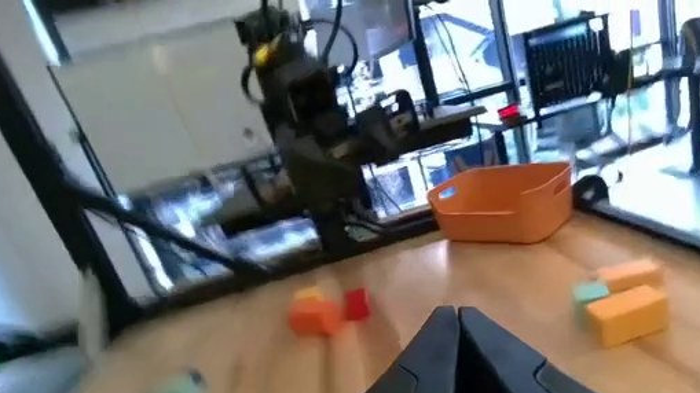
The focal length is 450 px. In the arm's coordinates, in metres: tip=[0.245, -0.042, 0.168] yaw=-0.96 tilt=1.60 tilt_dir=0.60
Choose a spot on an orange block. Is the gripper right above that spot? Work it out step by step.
Orange block: pixel (627, 315)
Spot straight below the gripper: below the picture
Offset right in the picture ≈ 0.122 m
Offset up in the picture ≈ 0.230 m
Picture right, in the arm's axes = (cos(yaw), sin(yaw)) = (cos(-0.96), sin(-0.96)) = (0.574, -0.819)
Picture up, in the arm's axes = (-sin(yaw), cos(yaw)) = (0.819, 0.574)
Move = offset right × picture right + offset up × picture up = 0.122 × (0.574, -0.819) + 0.230 × (0.819, 0.574) = (0.258, 0.032) m
New position = tip + move = (0.245, -0.042) + (0.258, 0.032) = (0.503, -0.010) m
Distance to move = √(0.258² + 0.032²) = 0.260 m
Lined up (within 0.02 m)? 0.260 ≥ 0.02, so no
